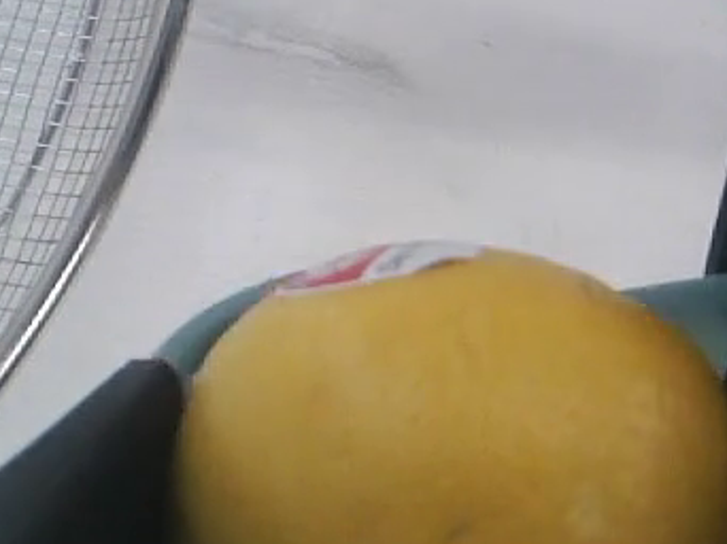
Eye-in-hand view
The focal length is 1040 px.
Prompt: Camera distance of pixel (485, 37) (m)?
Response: 0.295

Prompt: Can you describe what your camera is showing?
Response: A round yellow fruit with a sticker is close to the camera between the gripper's fingers, above a whitish surface with part of a metal wire-mesh object at the upper left.

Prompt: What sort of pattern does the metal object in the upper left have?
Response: A grid of fine crossing wires

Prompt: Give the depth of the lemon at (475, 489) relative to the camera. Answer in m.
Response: 0.086

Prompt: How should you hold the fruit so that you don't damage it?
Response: Grip it around its sides with gentle, even pressure so the skin isn't bruised.

